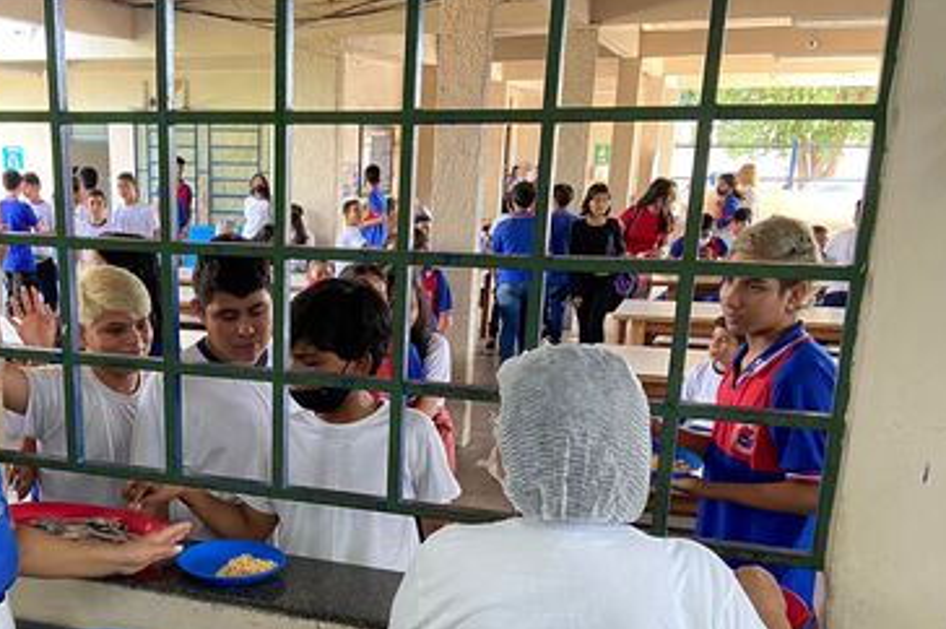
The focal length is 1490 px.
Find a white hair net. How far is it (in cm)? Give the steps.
Location: (573, 435)
Endpoints: (549, 346), (596, 521)
Size in the image = sqrt((596 - 549)^2 + (521 - 346)^2) = 181 px
Actual size: about 22.8 cm
Depth = focal length * actual size / size in the image = 1490 * 22.8 / 181 = 187.7 cm
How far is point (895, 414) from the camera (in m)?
2.103
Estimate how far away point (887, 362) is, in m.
2.090
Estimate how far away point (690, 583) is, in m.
1.883
